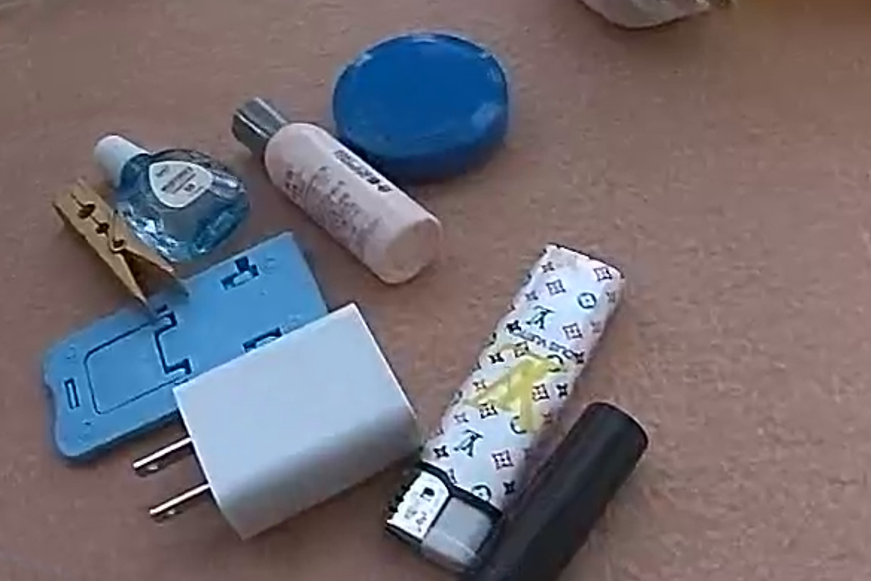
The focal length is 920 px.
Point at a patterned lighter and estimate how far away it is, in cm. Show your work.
Location: (523, 401)
Edges: (463, 381), (550, 429)
Span in the image = sqrt((550 - 463)^2 + (429 - 381)^2) = 99 px
Real span ≈ 2.3 cm
Distance from the camera = focal length * real span / span in the image = 920 * 2.3 / 99 = 21.4 cm
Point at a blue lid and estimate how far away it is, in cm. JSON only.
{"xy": [422, 102], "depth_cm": 24.6}
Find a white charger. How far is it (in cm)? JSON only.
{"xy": [285, 437], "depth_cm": 19.5}
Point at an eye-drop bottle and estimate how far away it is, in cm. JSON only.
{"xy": [171, 198], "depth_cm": 23.9}
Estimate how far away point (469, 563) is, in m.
0.189
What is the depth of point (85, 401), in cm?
23.1
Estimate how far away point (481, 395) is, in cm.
20.6
